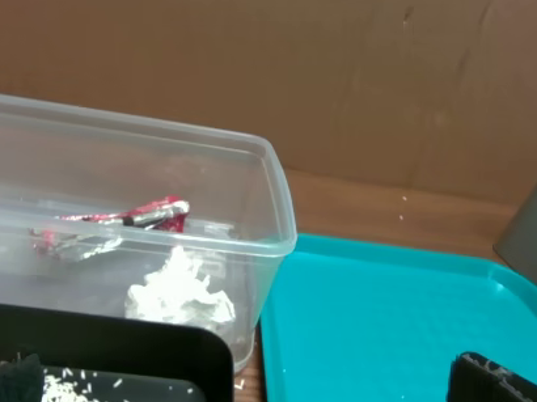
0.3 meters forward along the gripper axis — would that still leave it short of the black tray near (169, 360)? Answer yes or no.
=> no
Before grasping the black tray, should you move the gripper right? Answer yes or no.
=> no
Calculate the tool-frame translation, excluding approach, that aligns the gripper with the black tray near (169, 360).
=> 0.050 meters to the left; 0.131 meters down
